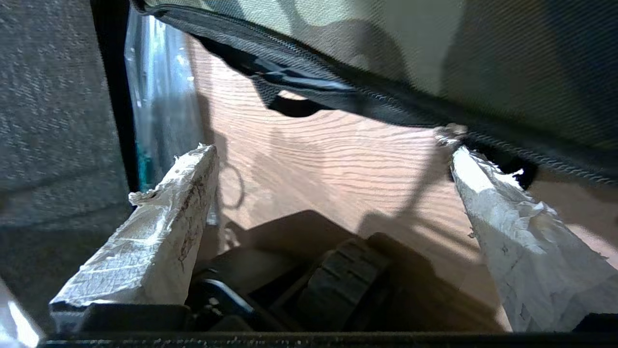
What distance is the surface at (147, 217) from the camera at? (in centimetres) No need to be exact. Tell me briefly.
Maybe 8 centimetres.
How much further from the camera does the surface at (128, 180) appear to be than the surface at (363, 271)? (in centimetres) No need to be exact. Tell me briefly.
The surface at (128, 180) is farther by 28 centimetres.
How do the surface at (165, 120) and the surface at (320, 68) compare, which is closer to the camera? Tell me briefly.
Pretty sure it's the surface at (320, 68).
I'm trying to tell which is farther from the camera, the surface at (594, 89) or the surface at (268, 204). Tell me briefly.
The surface at (268, 204) lies farther out.
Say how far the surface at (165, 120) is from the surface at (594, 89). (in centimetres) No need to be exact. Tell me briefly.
Somewhere around 56 centimetres.
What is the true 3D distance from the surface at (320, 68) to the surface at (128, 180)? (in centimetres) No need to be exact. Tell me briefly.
Somewhere around 58 centimetres.
